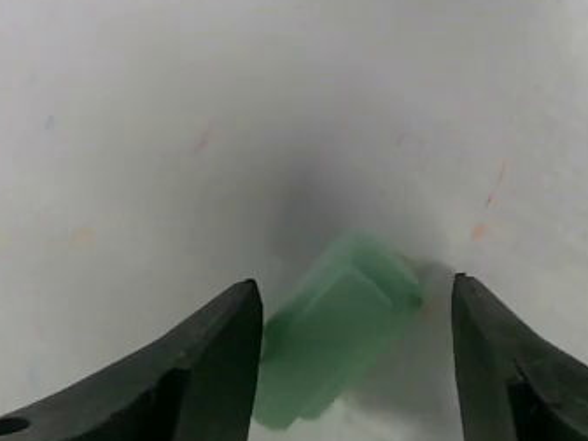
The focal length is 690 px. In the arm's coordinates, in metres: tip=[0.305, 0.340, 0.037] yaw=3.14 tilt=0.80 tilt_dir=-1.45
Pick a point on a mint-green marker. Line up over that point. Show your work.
Mint-green marker: pixel (359, 296)
Where the gripper would land: (355, 293)
Offset right in the picture ≈ 0.001 m
Offset up in the picture ≈ 0.000 m
Picture right, in the arm's axes = (cos(yaw), sin(yaw)) = (cos(3.14), sin(3.14)) = (-1.000, 0.002)
Picture up, in the arm's axes = (-sin(yaw), cos(yaw)) = (-0.002, -1.000)
Move = offset right × picture right + offset up × picture up = 0.001 × (-1.000, 0.002) + 0.000 × (-0.002, -1.000) = (-0.001, 0.000) m
Target = tip + move = (0.305, 0.340) + (-0.001, 0.000) = (0.304, 0.340) m
Distance to move = √((-0.001)² + 0.000²) = 0.001 m
Lined up to begin with (within 0.02 m)? 0.001 < 0.02, so yes
